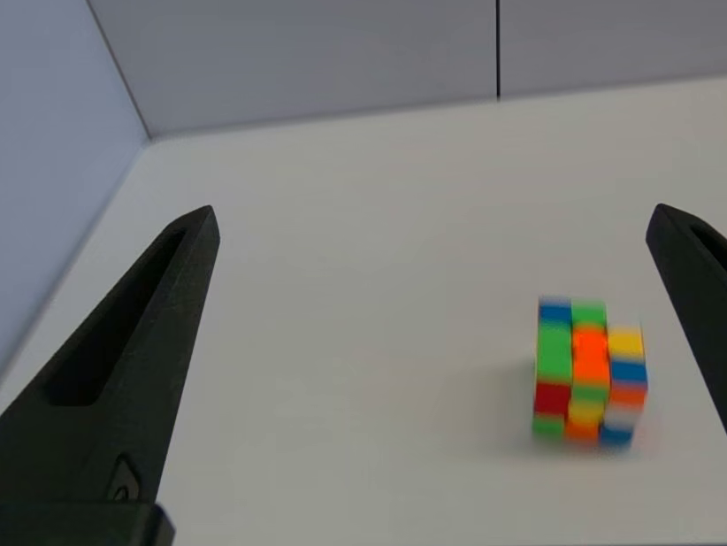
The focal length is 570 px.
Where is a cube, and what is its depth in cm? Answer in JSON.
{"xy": [591, 372], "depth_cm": 28.8}
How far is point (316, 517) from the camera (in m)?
0.309
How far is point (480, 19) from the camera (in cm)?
57.6
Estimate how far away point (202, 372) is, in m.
0.393
